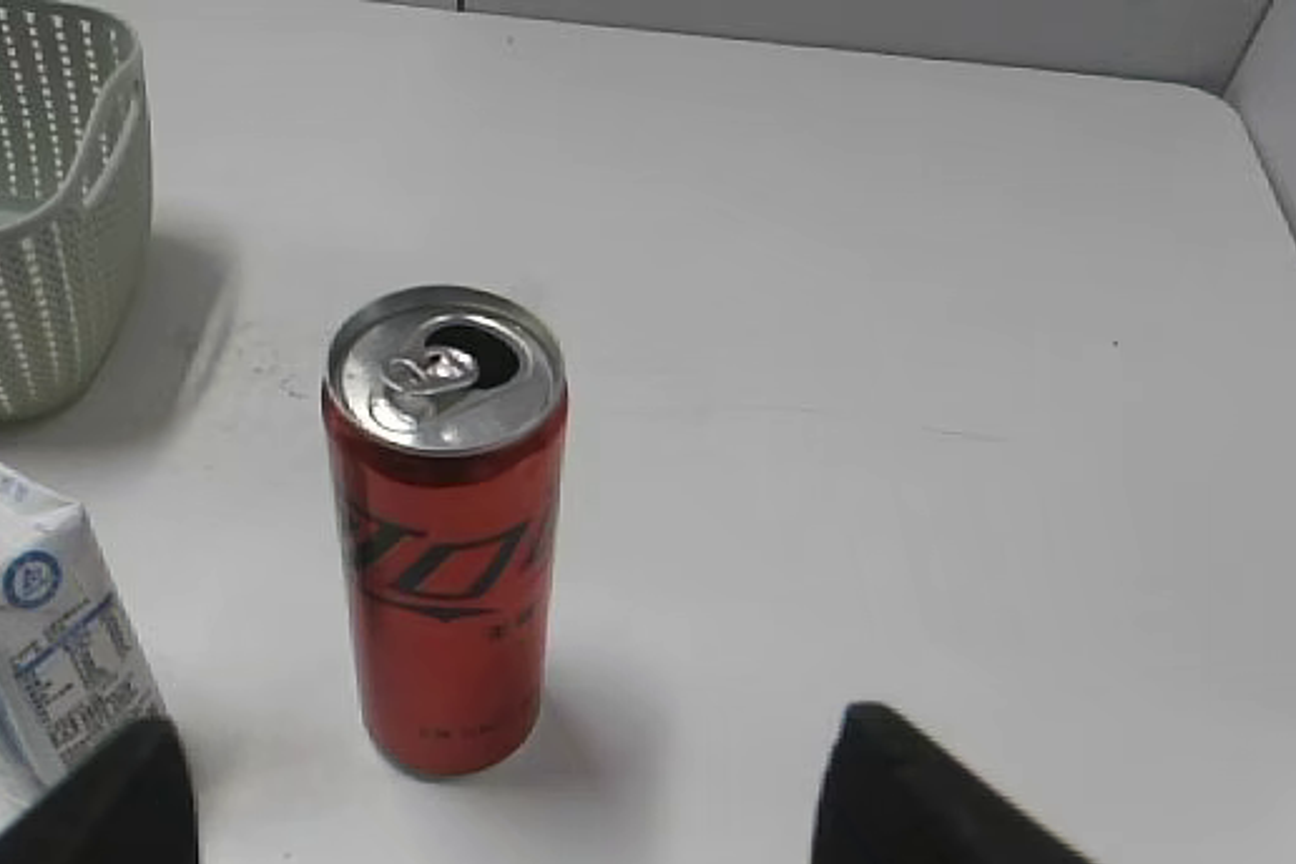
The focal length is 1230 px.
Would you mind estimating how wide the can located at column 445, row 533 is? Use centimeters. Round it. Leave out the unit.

5

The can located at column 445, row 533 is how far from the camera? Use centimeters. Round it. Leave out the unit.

26

